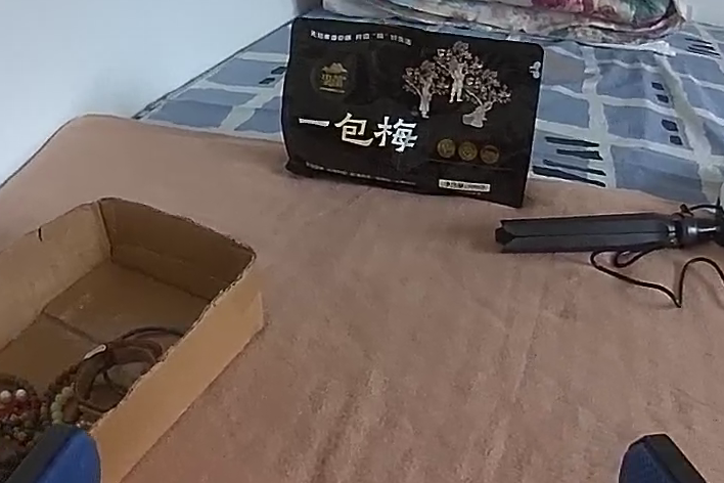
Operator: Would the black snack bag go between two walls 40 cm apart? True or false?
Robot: True.
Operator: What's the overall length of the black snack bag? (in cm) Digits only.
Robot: 23.5
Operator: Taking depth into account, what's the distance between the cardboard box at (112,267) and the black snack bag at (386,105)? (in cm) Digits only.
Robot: 28.2
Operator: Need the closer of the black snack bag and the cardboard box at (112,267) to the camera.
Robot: cardboard box
